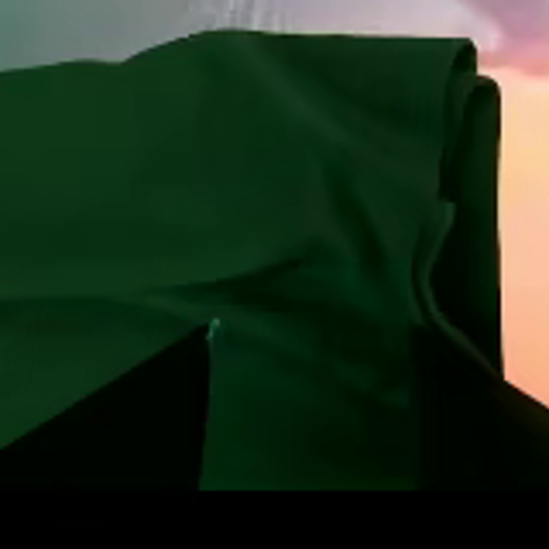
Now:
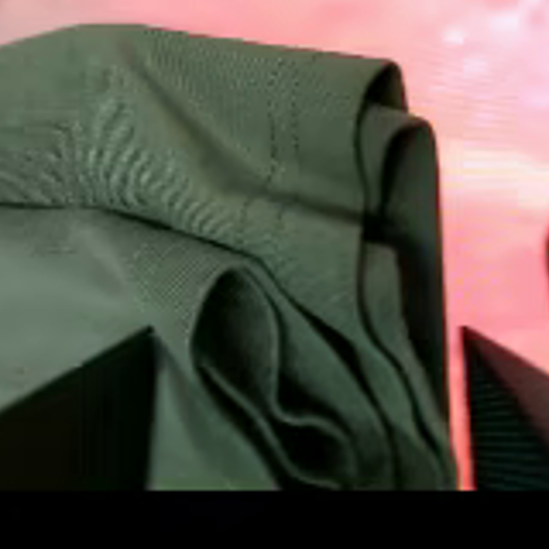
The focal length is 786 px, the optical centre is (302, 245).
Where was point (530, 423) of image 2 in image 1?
on the gripper
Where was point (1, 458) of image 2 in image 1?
on the gripper
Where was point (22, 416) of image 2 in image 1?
on the gripper
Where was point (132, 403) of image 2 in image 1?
on the gripper
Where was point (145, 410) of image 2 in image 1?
on the gripper
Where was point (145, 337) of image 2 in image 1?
on the gripper
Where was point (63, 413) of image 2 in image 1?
on the gripper
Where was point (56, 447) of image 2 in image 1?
on the gripper
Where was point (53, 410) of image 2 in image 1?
on the gripper
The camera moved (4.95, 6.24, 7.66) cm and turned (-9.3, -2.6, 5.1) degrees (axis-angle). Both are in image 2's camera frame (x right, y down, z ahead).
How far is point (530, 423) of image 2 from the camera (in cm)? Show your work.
Match in image 1: it moves with the camera, so can't triangulate
Depth by eye: about 12.6 cm
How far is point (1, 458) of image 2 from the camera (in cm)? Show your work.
Match in image 1: it moves with the camera, so can't triangulate
Depth by eye: about 10.5 cm
